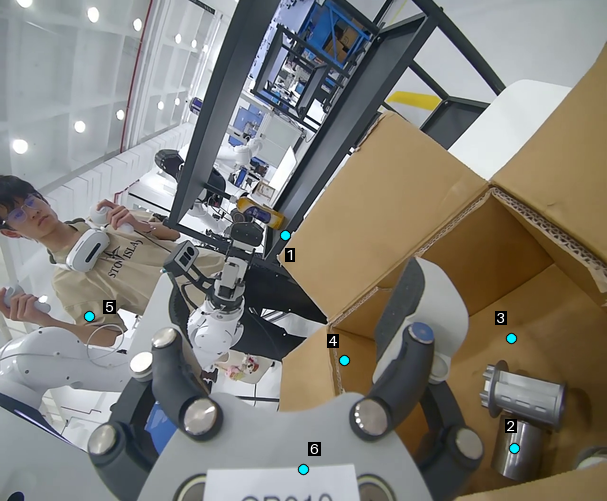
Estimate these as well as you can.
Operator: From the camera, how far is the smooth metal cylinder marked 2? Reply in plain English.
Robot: That's 18.5 centimeters.
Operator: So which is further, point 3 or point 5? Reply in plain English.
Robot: Point 5.
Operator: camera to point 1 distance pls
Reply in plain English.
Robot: The camera is 71.9 centimeters from point 1.
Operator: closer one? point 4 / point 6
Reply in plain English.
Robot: Point 6 is nearer.
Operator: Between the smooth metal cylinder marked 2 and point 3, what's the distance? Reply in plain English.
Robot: Just about 11.1 centimeters.
